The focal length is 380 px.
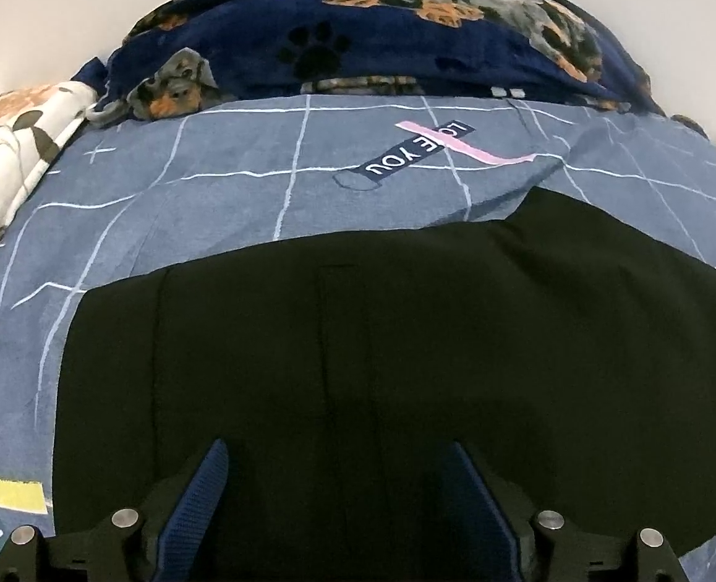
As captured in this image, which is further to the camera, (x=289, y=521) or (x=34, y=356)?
(x=34, y=356)

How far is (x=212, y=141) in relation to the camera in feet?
1.053

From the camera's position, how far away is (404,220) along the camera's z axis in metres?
0.240

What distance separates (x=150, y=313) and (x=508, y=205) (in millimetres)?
232

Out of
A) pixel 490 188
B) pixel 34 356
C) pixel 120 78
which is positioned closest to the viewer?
pixel 34 356

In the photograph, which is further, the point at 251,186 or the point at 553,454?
the point at 251,186

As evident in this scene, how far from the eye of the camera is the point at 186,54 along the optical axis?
343mm

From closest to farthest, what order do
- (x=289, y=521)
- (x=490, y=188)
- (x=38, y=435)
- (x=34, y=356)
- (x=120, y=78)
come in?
1. (x=289, y=521)
2. (x=38, y=435)
3. (x=34, y=356)
4. (x=490, y=188)
5. (x=120, y=78)

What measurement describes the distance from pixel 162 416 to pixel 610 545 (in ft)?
0.461

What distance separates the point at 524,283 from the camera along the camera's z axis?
179mm

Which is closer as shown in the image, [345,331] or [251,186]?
[345,331]

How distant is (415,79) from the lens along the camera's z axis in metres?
0.381

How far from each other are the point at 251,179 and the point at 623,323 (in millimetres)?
268

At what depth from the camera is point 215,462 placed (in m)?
0.100

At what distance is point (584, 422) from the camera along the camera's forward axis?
13.9cm

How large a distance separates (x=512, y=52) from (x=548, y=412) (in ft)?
1.378

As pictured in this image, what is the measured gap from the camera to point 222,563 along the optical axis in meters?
0.088

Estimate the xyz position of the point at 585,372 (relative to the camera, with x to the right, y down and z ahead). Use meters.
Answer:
(0.109, 0.035, 0.154)

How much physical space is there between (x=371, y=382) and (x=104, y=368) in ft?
0.341

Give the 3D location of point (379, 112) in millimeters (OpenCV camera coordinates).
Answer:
(23, -181, 353)

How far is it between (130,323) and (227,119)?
0.948 ft

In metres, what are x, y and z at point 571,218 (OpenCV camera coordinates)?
(0.142, -0.052, 0.222)

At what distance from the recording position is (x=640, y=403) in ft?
0.477
